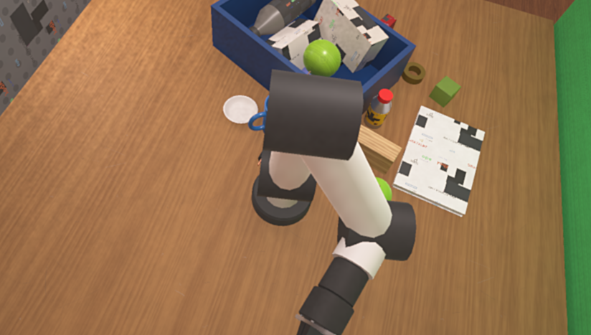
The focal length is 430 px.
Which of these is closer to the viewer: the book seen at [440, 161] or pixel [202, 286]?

Pixel [202, 286] is in front.

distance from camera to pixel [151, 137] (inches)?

Close to 35.3 in.

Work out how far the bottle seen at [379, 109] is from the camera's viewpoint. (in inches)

About 36.3 in from the camera.

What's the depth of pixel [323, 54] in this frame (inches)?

I'd estimate 35.3 in.

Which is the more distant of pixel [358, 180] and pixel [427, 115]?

Pixel [427, 115].

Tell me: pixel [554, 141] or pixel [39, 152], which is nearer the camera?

It's pixel [39, 152].

